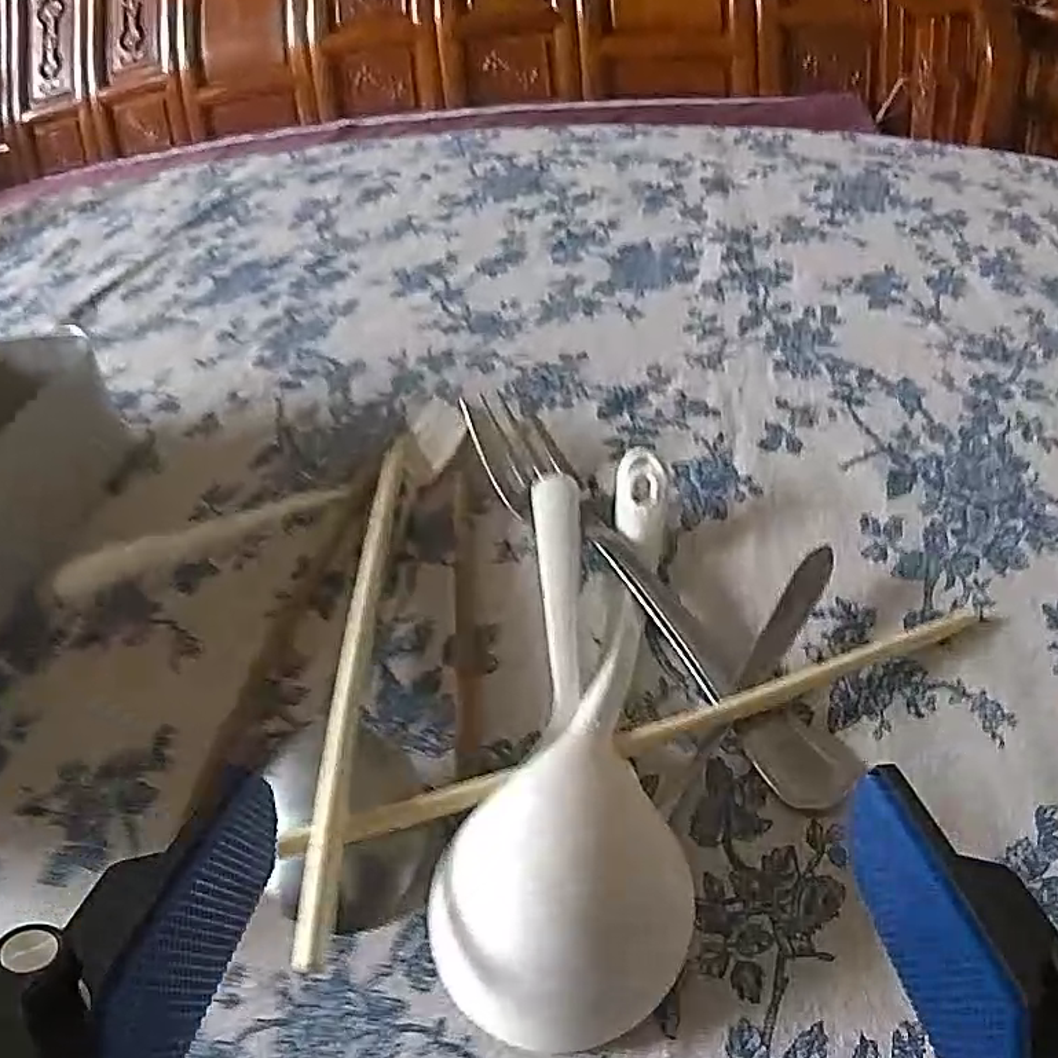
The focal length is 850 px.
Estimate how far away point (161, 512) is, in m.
0.289
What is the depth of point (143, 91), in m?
1.241
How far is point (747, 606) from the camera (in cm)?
23.5
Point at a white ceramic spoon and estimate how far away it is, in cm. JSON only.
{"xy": [562, 900], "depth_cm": 15.2}
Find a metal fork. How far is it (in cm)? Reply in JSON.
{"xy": [806, 769], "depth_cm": 19.3}
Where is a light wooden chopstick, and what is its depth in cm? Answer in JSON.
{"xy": [446, 800], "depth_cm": 17.8}
